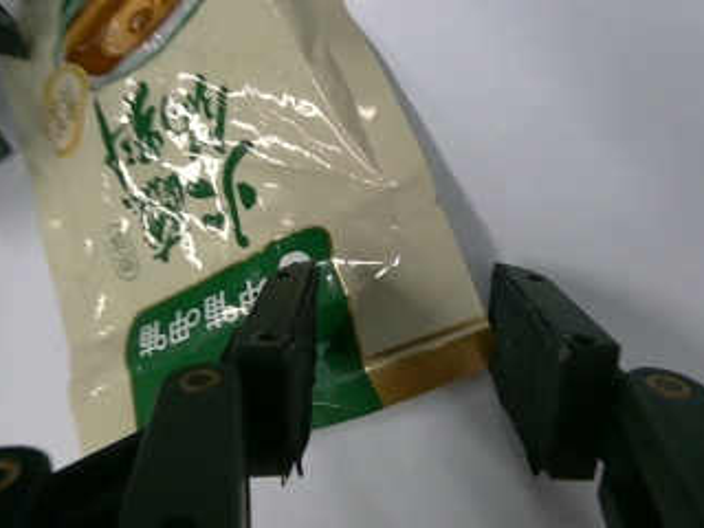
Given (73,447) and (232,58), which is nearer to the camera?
(232,58)

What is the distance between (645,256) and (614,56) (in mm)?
46

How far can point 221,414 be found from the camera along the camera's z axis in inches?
2.38

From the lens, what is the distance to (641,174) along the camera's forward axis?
10.2cm

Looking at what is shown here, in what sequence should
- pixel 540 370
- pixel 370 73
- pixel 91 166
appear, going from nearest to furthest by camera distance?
pixel 540 370
pixel 370 73
pixel 91 166

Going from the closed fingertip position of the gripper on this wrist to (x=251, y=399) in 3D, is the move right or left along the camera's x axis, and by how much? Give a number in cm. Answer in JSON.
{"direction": "left", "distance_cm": 2.4}

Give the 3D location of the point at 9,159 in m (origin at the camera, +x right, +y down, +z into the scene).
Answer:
(-0.127, -0.039, 0.177)

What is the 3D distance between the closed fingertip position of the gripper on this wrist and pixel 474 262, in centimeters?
2.0

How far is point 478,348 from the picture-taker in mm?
96

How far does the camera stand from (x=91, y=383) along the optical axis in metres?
0.150

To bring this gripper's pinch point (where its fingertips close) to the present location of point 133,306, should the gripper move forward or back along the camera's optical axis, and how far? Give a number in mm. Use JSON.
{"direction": "forward", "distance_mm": 30}

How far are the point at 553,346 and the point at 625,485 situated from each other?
0.020 metres

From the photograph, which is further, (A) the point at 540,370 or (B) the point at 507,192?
(B) the point at 507,192

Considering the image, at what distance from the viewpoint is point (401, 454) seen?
0.373 feet

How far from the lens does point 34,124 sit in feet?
0.524

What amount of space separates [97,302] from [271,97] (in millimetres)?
84

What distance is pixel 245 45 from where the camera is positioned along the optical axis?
5.05 inches

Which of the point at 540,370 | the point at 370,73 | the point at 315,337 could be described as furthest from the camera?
the point at 370,73

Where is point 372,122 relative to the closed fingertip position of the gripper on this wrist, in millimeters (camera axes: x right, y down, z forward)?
(-5, -40, 0)

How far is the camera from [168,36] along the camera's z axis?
0.134m

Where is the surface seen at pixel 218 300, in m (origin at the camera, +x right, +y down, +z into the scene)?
(-0.036, 0.010, 0.129)

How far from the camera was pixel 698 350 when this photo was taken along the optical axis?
9.6 centimetres

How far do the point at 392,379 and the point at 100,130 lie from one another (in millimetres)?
113

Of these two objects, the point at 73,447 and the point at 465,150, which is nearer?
the point at 465,150

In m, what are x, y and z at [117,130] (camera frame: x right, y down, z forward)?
(-0.069, -0.039, 0.142)

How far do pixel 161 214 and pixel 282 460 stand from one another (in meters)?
0.092

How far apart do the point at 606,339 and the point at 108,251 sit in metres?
0.136
